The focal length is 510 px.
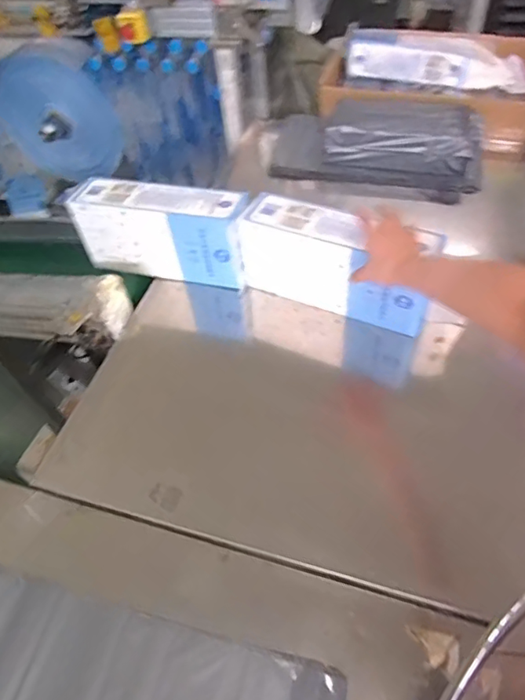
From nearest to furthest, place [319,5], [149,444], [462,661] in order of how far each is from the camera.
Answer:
1. [462,661]
2. [149,444]
3. [319,5]

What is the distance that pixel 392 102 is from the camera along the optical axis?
3.737 feet

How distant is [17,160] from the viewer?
1858mm

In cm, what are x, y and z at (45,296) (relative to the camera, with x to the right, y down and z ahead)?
(-39.9, -9.9, 93.4)

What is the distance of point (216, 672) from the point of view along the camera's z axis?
0.582 m

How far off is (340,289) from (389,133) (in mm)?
464

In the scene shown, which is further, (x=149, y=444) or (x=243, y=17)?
(x=243, y=17)

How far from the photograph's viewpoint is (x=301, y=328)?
98.2 centimetres

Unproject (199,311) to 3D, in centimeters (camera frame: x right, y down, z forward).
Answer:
(-12.7, -7.7, 102.8)

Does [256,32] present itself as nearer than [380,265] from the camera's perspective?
No

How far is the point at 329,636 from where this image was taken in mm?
610

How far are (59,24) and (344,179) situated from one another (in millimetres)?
859

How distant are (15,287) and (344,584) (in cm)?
75.0

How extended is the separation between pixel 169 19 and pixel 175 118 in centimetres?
30.1

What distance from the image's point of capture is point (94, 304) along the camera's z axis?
2.898 feet

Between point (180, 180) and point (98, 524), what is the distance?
1.354 m

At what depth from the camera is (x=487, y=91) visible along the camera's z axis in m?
1.367

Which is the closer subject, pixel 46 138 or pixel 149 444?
pixel 149 444

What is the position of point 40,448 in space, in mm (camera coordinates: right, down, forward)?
(-660, 292, 1513)

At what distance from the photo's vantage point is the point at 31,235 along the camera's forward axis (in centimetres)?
113.0

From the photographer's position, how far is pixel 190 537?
688 mm

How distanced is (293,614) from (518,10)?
1897 millimetres

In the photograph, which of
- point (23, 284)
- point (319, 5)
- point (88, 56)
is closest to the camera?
point (23, 284)
